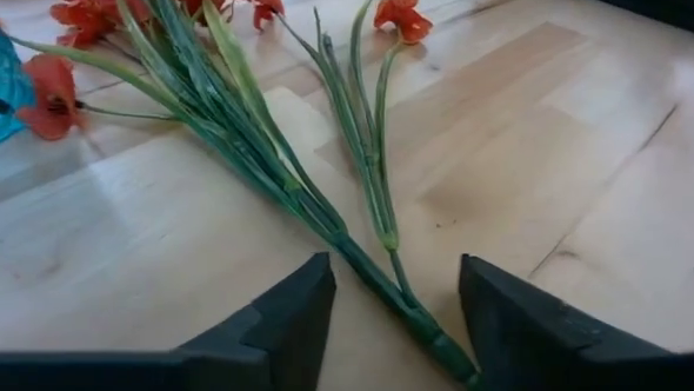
distance from the surface at 358,385 to the surface at 295,126: 3.8in
relative depth the surface at 295,126 wrt the surface at 207,207: 1.5in
depth reading for the surface at 106,137: 4.9in
distance from the surface at 324,75 to the surface at 207,207: 3.6in
